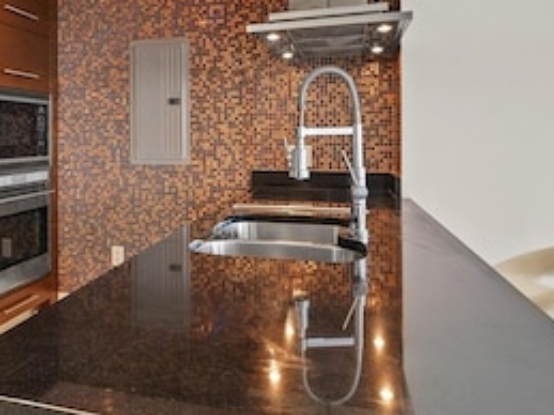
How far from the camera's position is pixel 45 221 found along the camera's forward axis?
11.1ft

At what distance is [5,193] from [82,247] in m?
0.78

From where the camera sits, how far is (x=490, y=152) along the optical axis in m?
2.78

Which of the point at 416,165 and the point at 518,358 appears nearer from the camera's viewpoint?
the point at 518,358

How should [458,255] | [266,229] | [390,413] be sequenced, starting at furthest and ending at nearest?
[266,229], [458,255], [390,413]

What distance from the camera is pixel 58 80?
3460mm

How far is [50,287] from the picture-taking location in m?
3.51

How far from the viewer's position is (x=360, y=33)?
2550 millimetres

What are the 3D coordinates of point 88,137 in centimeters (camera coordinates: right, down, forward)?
(-126, -46, 350)

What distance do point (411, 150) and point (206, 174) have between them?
1.22 m

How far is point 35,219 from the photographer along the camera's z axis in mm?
3266

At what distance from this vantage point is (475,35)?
107 inches

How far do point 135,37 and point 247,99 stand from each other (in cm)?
83

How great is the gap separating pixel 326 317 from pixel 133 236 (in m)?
2.71

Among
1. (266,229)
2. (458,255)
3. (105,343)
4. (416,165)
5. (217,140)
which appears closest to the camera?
(105,343)

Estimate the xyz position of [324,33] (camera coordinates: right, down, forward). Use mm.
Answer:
(184, -775, 2501)

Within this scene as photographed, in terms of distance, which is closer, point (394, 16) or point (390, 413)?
point (390, 413)

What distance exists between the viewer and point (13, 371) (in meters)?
0.69

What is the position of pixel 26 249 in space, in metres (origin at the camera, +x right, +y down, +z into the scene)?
(-1.53, 0.26, 3.19)

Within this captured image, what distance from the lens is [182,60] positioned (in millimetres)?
3352

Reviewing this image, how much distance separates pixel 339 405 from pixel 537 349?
1.18 ft

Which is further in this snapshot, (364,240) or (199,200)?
(199,200)

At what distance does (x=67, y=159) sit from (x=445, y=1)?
2.38 meters
